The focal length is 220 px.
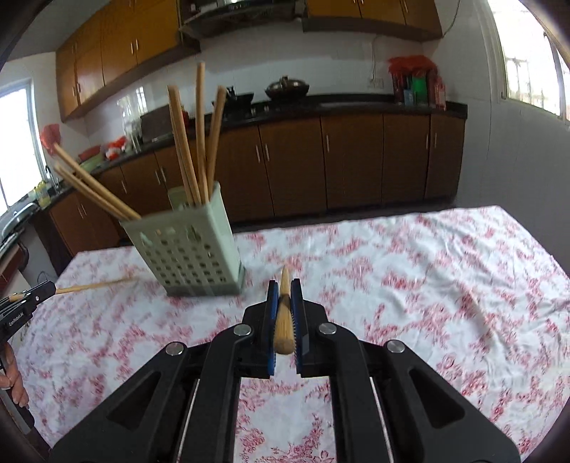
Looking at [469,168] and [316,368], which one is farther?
[469,168]

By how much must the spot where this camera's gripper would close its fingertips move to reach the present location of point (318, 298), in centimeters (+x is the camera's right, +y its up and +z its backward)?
(4.0, -4.6, -12.8)

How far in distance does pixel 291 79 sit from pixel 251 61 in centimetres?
48.0

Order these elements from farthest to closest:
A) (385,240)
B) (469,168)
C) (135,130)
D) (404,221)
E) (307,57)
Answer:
1. (135,130)
2. (307,57)
3. (469,168)
4. (404,221)
5. (385,240)

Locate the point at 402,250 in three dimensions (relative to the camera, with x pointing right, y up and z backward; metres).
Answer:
(0.181, -0.029, -0.304)

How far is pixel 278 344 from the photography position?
7.6cm

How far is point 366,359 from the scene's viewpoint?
0.067 metres

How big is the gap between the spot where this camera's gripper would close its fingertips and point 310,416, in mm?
129

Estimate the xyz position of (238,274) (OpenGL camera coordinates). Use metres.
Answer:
(-0.060, -0.056, -0.280)

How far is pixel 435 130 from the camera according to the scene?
110.6cm

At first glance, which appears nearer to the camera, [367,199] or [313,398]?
[313,398]

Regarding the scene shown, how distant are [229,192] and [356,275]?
4.095 ft

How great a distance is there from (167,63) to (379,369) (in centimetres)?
212.1

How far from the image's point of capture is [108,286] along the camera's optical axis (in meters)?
0.309

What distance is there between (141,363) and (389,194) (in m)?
1.569

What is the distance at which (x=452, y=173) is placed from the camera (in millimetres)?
1275

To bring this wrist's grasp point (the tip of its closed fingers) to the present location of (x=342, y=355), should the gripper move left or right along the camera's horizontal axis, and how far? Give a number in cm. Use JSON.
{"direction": "right", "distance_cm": 1.8}

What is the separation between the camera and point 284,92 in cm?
120.7

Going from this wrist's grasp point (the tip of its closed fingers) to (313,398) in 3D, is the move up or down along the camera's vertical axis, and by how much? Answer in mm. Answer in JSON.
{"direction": "down", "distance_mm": 115}

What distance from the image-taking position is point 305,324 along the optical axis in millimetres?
81

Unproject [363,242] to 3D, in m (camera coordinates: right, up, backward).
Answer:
(0.126, -0.018, -0.334)

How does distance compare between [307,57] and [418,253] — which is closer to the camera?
[418,253]

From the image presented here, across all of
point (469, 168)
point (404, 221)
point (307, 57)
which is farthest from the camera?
point (307, 57)

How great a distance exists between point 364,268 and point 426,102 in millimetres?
1767

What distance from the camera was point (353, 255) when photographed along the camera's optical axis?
0.312 meters

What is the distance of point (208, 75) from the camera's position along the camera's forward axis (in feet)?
4.533
